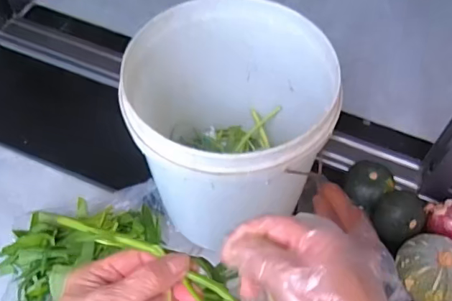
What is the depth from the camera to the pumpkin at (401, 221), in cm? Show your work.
Edges: (379, 238), (422, 200)
Physical span across the view ≈ 10.3 cm
Apparent span = √((422 - 379)² + (238 - 200)²) = 57 px
Focal length ≈ 450 px
Distance = focal length · physical span / apparent span = 450 · 10.3 / 57 = 81.3 cm
